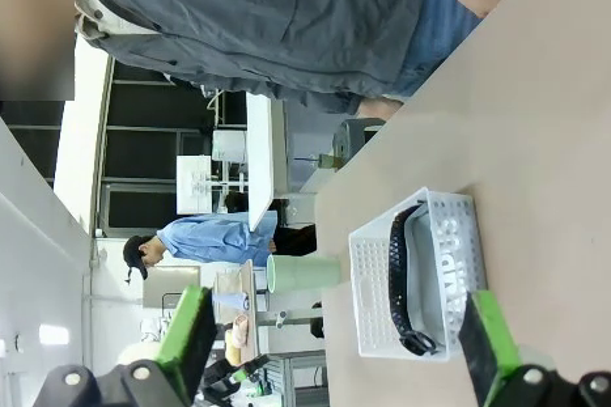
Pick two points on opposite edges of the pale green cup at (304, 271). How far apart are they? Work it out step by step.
Actual size: about 7.5 cm
Edges: (304, 257), (304, 289)
Apparent size = 289 - 257 = 32 px
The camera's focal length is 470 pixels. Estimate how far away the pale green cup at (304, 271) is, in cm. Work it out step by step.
Distance from the camera = focal length * actual size / apparent size = 470 * 7.5 / 32 = 110.2 cm
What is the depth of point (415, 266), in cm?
58.1
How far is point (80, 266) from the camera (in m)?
4.721
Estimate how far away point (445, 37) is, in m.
0.725
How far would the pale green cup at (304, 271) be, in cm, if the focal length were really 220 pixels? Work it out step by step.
Distance from the camera = focal length * actual size / apparent size = 220 * 7.5 / 32 = 51.6 cm
